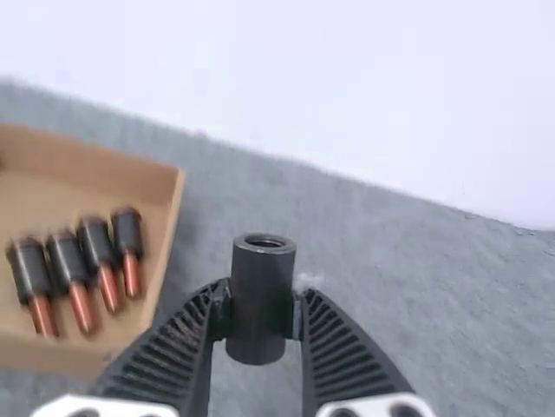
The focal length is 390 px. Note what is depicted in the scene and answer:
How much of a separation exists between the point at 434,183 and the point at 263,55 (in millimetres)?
304

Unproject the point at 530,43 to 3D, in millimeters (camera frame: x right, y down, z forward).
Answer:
(288, -195, 459)

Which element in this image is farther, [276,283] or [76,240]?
[76,240]

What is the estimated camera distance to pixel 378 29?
1.444 ft

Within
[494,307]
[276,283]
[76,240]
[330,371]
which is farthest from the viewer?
[494,307]

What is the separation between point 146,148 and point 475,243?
421mm

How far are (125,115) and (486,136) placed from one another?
0.471 meters

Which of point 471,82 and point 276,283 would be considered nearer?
point 276,283

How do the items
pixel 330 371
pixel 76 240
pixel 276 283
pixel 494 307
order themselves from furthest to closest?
pixel 494 307, pixel 76 240, pixel 276 283, pixel 330 371

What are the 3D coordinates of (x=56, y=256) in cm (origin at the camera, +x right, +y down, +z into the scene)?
(-15.4, 3.2, 26.5)

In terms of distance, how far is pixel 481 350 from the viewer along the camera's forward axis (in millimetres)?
380

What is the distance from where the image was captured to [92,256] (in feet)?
0.904

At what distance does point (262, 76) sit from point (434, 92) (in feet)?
0.703

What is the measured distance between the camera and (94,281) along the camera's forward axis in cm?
27.5

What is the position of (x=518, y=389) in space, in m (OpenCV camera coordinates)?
(0.214, 0.165, 0.358)

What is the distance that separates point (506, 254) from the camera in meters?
0.505

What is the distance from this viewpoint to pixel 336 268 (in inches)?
15.53

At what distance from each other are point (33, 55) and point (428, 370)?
1.789 feet

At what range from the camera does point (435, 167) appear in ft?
1.802

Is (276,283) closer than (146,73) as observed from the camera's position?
Yes

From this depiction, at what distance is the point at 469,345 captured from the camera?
0.380 meters

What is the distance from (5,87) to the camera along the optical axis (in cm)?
46.4

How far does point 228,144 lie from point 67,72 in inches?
8.26
